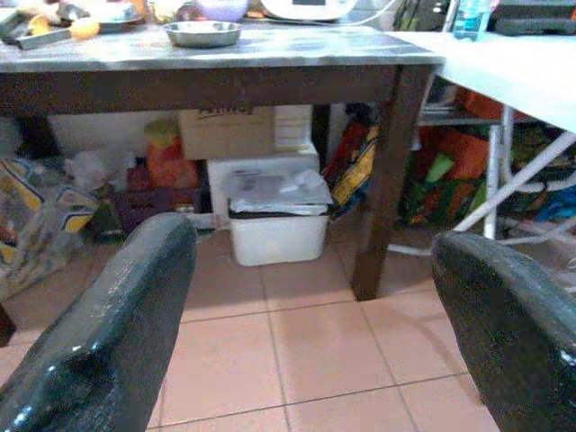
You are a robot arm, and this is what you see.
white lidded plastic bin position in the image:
(275, 221)
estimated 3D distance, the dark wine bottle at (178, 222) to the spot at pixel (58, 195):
Not in frame
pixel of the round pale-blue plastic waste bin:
Round pale-blue plastic waste bin not found
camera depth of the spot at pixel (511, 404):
7 centimeters
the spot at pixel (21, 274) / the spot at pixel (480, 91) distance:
129 centimeters
